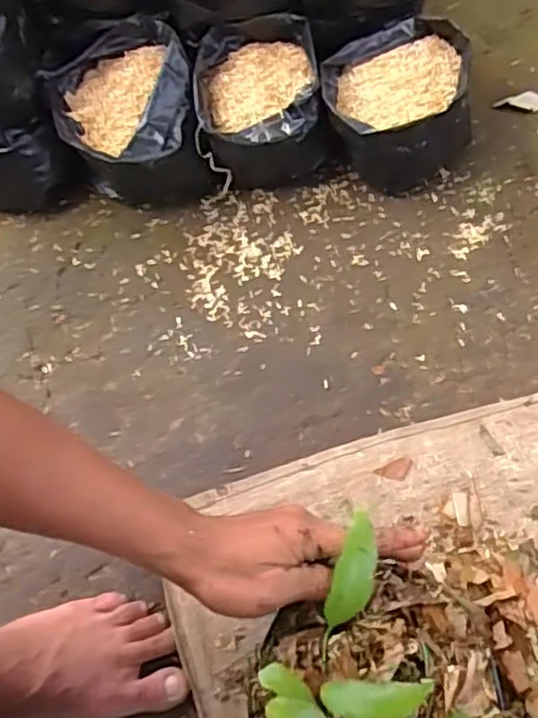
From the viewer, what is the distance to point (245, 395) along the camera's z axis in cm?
67.7

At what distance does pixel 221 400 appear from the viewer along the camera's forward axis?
2.224 ft

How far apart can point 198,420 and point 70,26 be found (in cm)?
45.0

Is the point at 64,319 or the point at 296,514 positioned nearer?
the point at 296,514

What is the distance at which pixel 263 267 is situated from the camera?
743 mm

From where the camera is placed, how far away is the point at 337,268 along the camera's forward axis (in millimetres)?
733

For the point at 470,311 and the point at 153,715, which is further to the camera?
the point at 470,311

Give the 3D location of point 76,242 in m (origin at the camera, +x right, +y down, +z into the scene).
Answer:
(-0.209, -0.129, 0.775)

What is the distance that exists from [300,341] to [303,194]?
0.619 ft

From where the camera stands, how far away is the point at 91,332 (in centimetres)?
73.1

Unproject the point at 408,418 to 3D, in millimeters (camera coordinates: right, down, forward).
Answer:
(136, 57, 647)

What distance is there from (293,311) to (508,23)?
50.4 cm

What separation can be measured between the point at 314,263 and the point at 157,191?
7.42 inches

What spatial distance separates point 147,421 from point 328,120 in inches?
14.03

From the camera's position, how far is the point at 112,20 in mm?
744

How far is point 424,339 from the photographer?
27.00 inches

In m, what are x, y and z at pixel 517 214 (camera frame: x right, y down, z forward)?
(0.286, -0.166, 0.756)

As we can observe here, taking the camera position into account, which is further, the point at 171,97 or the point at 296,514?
the point at 171,97

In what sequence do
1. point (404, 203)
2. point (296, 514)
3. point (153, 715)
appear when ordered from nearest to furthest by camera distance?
point (296, 514) < point (153, 715) < point (404, 203)

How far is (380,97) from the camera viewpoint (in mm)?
717

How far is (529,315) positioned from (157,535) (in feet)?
1.47

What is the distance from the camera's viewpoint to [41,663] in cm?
52.8

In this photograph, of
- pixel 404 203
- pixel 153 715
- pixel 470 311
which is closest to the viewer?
pixel 153 715
